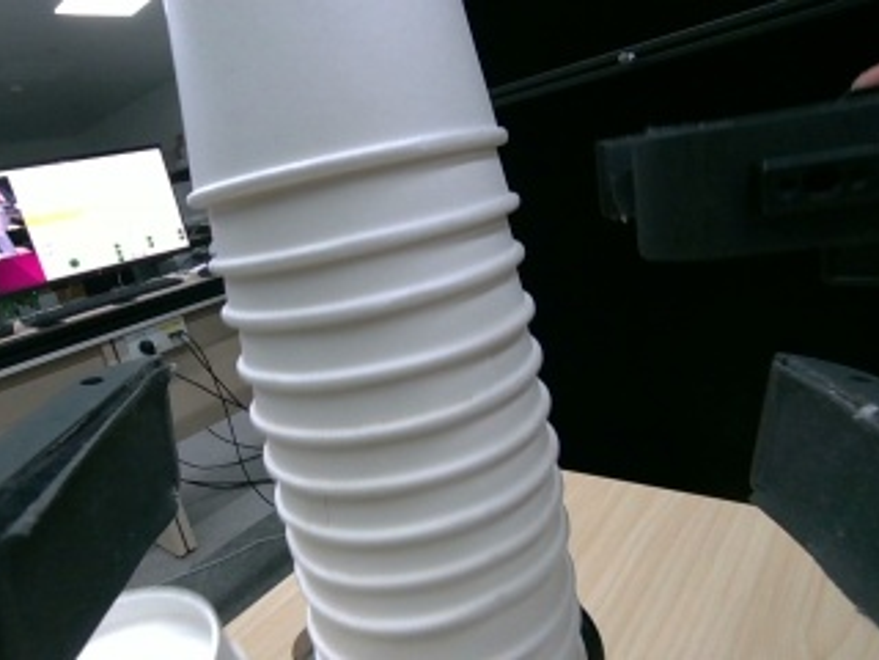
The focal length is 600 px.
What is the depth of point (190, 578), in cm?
157.0
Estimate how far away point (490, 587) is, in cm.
15.4
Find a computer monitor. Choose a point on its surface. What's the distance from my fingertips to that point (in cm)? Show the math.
Where the fingertips would meet: pixel (468, 370), depth ≈ 11.4 cm
Computer monitor: pixel (72, 218), depth ≈ 166.9 cm
Ahead = object depth - fingertip depth = 166.9 - 11.4 = 155.5 cm
Right of the fingertips ≈ -98.0 cm
Down from the fingertips ≈ -32.4 cm
Distance = √(ahead² + right² + down²) = √(155.5² + (-98.0)² + (-32.4)²) = 186.6 cm
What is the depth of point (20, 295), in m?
1.61
